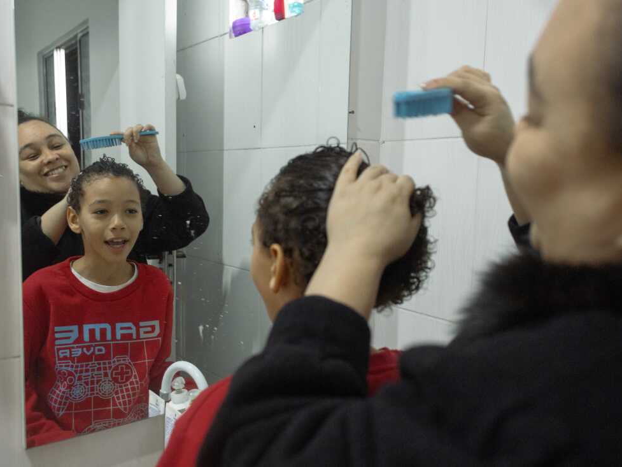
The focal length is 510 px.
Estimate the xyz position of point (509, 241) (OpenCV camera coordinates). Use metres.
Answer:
(0.36, 0.02, 0.91)

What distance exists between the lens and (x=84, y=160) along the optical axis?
91cm

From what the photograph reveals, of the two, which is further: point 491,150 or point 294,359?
point 491,150

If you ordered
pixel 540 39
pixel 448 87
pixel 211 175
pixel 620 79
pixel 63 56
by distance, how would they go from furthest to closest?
pixel 211 175 → pixel 63 56 → pixel 448 87 → pixel 540 39 → pixel 620 79

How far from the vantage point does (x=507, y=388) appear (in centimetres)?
31

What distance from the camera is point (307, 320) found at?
1.36ft

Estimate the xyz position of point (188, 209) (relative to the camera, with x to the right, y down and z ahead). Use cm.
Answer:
(-26, -5, 107)

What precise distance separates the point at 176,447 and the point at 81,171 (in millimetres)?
537

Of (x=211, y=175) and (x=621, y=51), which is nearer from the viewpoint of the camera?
(x=621, y=51)

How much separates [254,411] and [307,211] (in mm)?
273

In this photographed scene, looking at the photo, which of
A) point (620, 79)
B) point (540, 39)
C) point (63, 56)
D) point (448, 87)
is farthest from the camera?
point (63, 56)

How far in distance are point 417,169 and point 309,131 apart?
270 mm

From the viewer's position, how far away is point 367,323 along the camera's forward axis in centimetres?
44

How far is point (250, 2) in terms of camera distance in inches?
45.4

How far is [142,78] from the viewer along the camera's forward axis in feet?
3.24

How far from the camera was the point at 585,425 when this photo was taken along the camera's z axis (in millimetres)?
292

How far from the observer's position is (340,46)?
116 centimetres

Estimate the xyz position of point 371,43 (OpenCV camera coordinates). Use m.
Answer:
(0.14, -0.44, 1.16)

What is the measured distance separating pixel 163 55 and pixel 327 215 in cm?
67

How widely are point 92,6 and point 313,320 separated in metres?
0.82

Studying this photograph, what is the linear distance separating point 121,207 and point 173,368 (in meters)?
0.35

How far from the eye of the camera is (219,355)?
1142mm

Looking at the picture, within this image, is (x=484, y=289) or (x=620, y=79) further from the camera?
(x=484, y=289)
